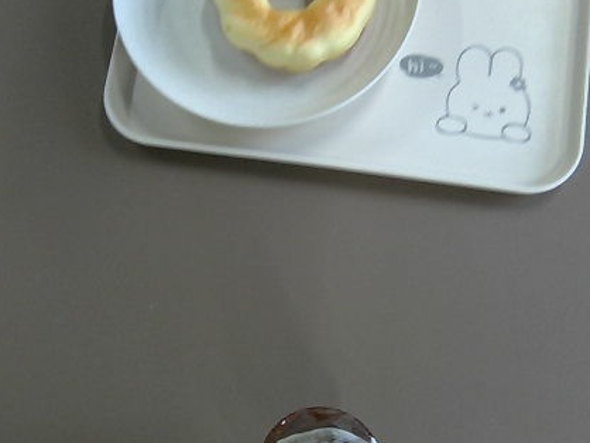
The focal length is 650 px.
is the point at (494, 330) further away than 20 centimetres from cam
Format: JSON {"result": true}
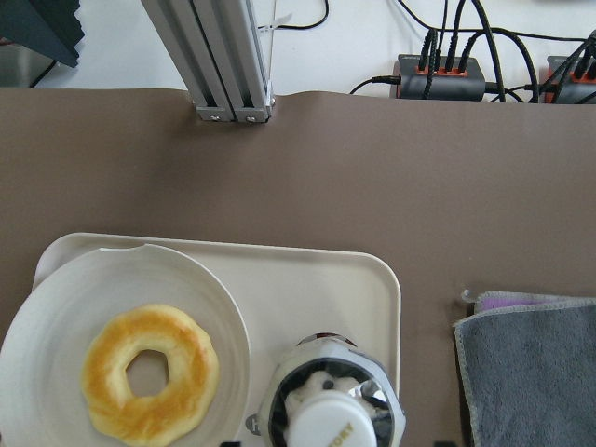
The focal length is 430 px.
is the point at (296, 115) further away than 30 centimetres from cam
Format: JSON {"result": true}
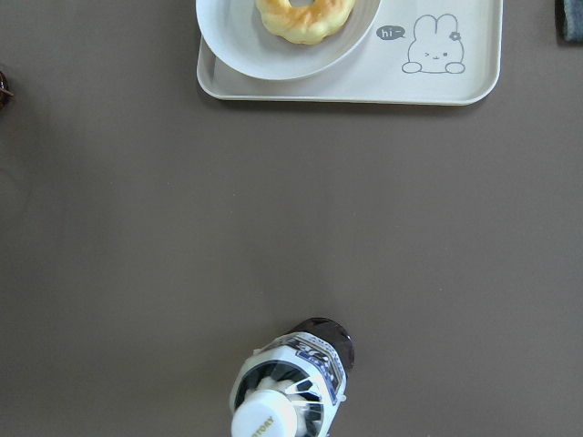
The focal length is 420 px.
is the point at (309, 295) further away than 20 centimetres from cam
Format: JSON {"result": true}
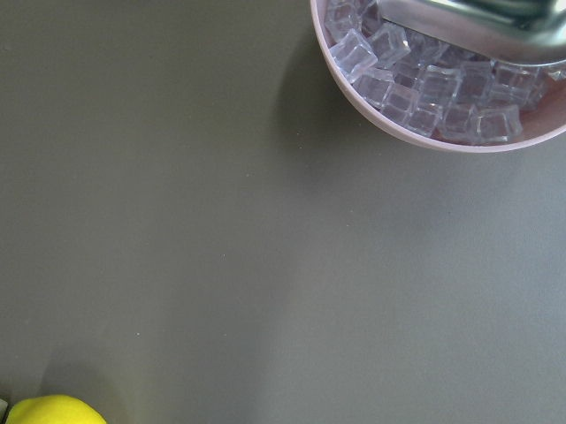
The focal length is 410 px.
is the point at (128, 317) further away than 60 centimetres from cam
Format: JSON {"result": false}
